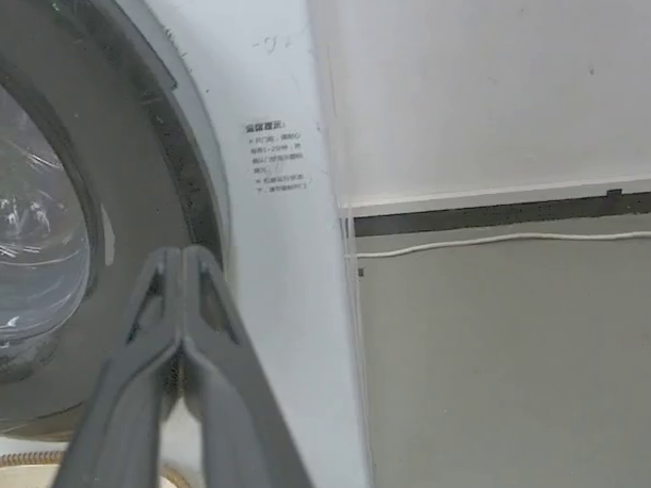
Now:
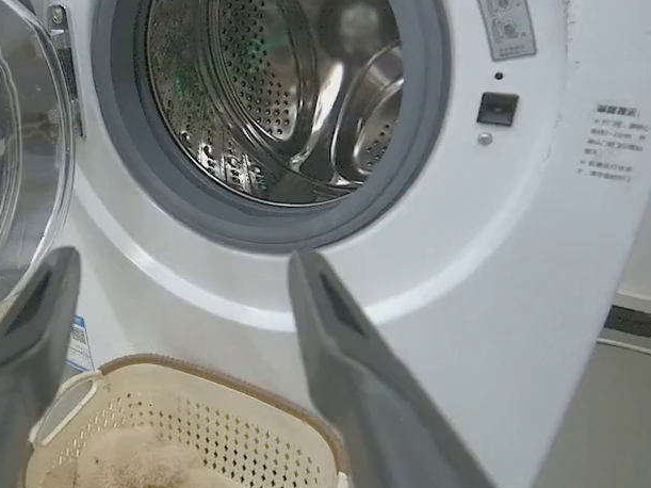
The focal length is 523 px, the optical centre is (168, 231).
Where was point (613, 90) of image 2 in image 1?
[251, 108]
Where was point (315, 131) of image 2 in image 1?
hidden
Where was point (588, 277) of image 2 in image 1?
[317, 279]
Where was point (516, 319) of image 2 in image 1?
[278, 331]
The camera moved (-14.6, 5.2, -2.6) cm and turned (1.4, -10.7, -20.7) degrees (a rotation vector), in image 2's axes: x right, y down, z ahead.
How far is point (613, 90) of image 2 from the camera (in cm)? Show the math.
Match in image 1: (251, 108)
Lens distortion: too large to triangulate
Depth by eye ≈ 29.7 cm
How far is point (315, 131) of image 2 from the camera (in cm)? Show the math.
Match in image 1: hidden, so can't triangulate
Depth by eye ≈ 82.4 cm
